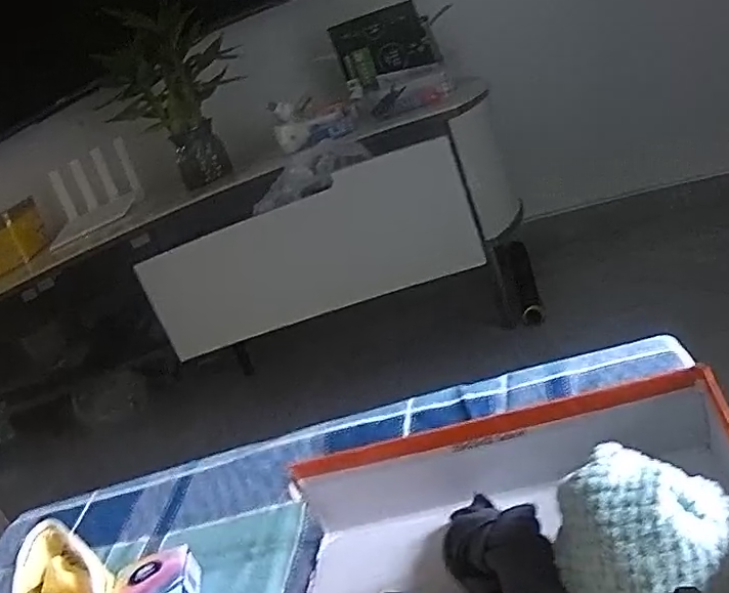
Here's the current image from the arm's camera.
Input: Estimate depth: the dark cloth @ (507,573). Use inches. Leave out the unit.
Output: 11.5
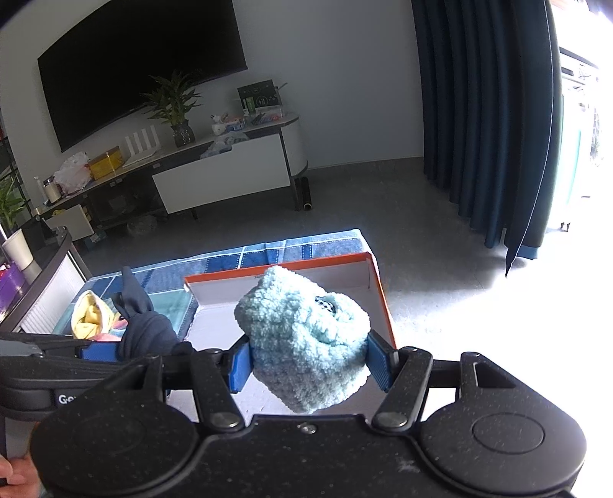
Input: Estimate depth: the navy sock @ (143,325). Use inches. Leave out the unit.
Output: 7.0
